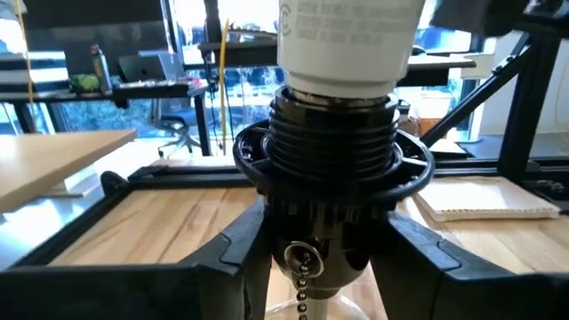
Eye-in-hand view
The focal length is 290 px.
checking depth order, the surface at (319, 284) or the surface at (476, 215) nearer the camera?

The surface at (319, 284).

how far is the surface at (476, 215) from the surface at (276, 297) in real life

317 mm.

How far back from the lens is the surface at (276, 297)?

305 mm.

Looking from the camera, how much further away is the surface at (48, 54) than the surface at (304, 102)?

1811 mm.

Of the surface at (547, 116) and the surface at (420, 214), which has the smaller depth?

The surface at (420, 214).

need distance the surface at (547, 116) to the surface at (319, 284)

3082 mm.

